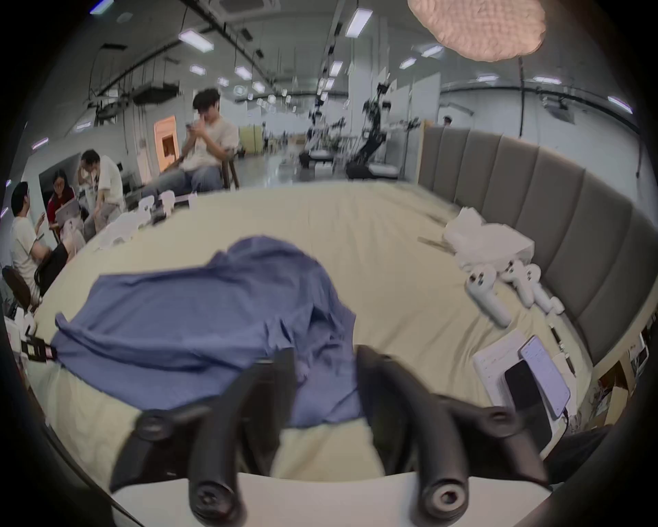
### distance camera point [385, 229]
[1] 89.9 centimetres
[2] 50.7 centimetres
2

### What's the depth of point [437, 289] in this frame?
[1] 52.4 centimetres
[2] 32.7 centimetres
2

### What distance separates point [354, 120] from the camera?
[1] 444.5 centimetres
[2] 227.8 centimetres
1

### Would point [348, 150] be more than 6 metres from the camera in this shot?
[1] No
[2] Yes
1

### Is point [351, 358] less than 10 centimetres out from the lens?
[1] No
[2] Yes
1

